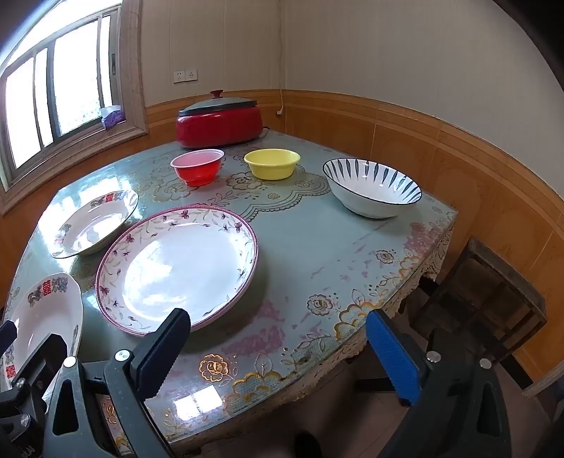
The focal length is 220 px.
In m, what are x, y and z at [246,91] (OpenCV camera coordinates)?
(-0.244, -1.177, 1.344)

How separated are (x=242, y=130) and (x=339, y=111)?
0.951m

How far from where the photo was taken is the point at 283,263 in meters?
0.264

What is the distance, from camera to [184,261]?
0.254 meters

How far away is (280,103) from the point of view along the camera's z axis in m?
1.561

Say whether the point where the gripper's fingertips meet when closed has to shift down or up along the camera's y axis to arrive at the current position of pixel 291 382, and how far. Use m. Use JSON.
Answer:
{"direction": "down", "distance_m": 0.080}

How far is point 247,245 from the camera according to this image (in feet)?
0.847

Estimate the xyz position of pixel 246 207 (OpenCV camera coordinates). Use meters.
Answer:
(-0.053, -0.063, 0.358)

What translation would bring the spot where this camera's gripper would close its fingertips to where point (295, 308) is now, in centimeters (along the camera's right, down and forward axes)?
(1.7, 2.8, 8.6)

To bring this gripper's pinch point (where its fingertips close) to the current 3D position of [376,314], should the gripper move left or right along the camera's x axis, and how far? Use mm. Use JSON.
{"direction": "right", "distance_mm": 49}

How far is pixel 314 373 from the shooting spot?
0.604 ft

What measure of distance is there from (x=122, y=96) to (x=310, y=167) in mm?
1371

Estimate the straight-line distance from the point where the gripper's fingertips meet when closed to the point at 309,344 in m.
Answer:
0.084

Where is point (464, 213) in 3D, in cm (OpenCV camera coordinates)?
(98.1, -17.0, 82.5)

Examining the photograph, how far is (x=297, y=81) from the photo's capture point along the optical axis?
52.77 inches

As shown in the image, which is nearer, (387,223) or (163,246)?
(163,246)

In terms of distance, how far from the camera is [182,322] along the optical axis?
0.099 meters

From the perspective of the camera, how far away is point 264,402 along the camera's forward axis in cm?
14.9

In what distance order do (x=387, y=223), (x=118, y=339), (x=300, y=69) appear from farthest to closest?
1. (x=300, y=69)
2. (x=387, y=223)
3. (x=118, y=339)

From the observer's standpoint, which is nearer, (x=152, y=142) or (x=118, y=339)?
(x=118, y=339)

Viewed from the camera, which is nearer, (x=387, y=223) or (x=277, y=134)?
(x=387, y=223)

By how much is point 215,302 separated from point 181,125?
65.2cm

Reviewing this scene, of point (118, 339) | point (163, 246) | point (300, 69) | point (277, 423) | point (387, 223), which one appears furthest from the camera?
point (300, 69)

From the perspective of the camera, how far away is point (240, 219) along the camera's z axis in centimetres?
27.8

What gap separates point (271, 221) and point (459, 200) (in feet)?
3.603

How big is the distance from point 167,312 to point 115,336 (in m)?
0.074

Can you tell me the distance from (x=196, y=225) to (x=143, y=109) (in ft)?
4.375
